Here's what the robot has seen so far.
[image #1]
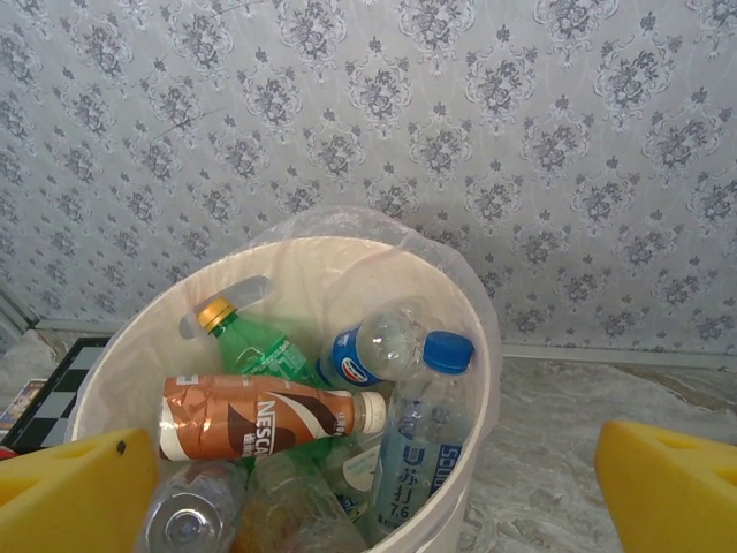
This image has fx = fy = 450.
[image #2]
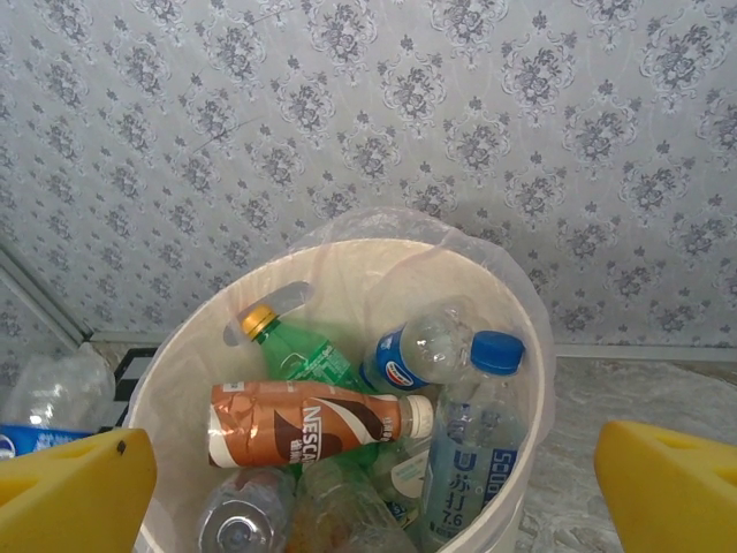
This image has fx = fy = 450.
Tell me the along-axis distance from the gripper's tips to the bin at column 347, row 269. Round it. 29 centimetres
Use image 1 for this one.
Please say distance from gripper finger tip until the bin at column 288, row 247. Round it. 30 centimetres
